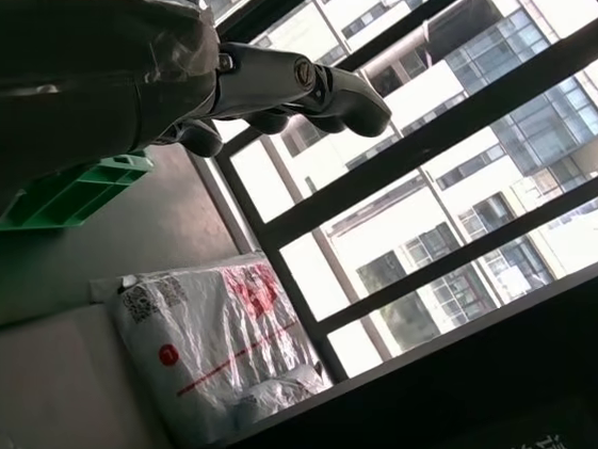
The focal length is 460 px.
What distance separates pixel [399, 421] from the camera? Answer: 29.4 cm
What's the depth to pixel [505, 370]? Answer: 27.5 cm
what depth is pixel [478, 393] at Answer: 27.9 cm
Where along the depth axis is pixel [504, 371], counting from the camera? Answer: 27.5 cm
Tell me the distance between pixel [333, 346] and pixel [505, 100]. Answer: 170.1 cm
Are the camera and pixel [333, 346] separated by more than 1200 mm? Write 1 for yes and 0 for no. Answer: 1
